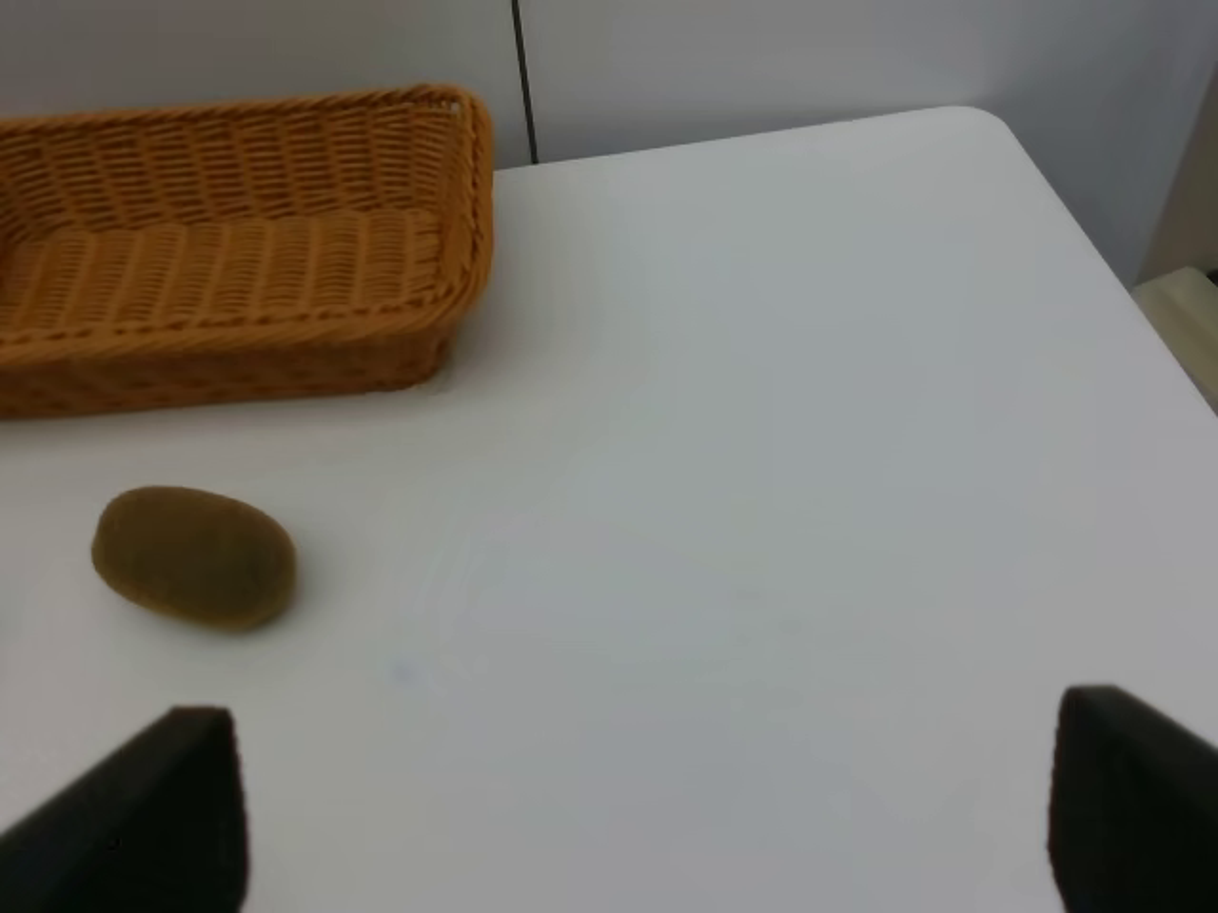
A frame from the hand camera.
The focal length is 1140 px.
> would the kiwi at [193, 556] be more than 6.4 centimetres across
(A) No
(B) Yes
A
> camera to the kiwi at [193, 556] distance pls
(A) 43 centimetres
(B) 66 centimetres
A
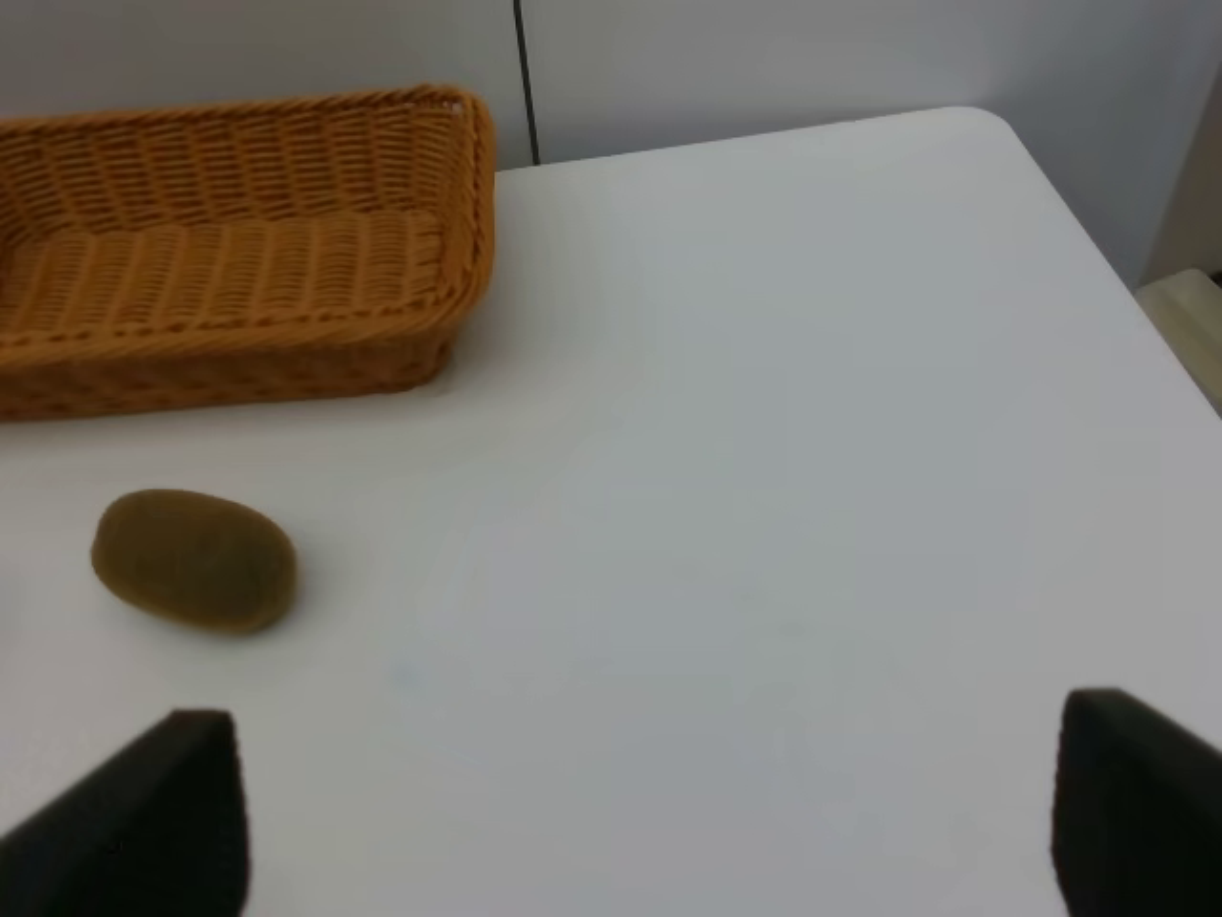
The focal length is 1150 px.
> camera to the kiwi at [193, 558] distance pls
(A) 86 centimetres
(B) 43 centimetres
B
